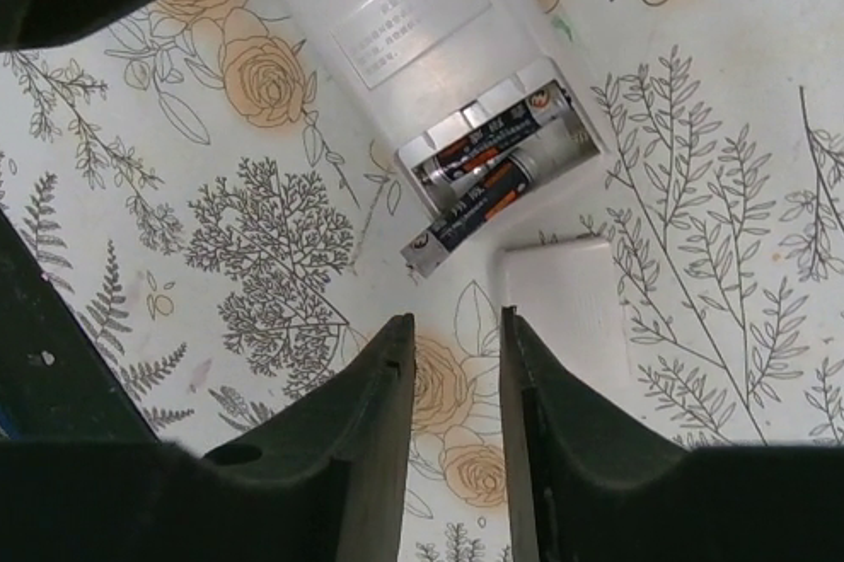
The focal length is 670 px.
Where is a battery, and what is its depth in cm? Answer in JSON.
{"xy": [505, 131], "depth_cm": 17.3}
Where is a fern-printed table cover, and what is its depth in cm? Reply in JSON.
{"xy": [778, 0], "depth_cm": 16.1}
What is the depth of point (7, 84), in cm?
21.3
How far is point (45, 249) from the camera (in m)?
0.23
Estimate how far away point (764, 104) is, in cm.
17.0
